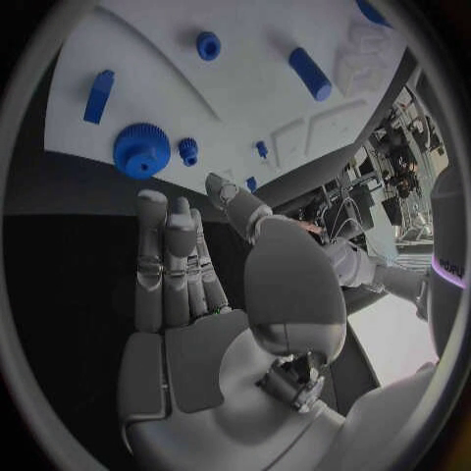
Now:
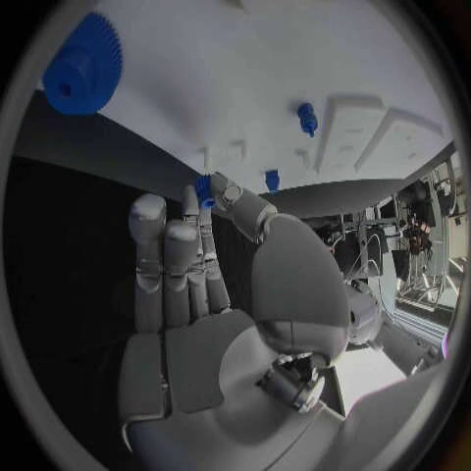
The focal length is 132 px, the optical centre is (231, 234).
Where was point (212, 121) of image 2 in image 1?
[212, 165]
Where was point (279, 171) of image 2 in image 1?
[254, 176]
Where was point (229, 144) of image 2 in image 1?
[221, 173]
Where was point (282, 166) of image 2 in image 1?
[255, 173]
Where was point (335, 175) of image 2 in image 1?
[293, 164]
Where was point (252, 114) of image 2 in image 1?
[232, 156]
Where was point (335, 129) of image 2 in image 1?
[279, 146]
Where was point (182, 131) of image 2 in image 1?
[194, 175]
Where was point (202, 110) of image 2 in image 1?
[207, 162]
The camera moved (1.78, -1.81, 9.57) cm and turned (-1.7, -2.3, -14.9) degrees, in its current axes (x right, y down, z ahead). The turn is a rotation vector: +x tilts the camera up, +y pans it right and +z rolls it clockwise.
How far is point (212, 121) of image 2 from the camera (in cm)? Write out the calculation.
Match in image 1: (212, 165)
Lens distortion: too large to triangulate
Depth by eye ≈ 9.7 cm
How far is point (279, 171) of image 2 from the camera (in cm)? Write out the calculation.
Match in image 1: (254, 176)
Lens distortion: too large to triangulate
Depth by eye ≈ 18.1 cm
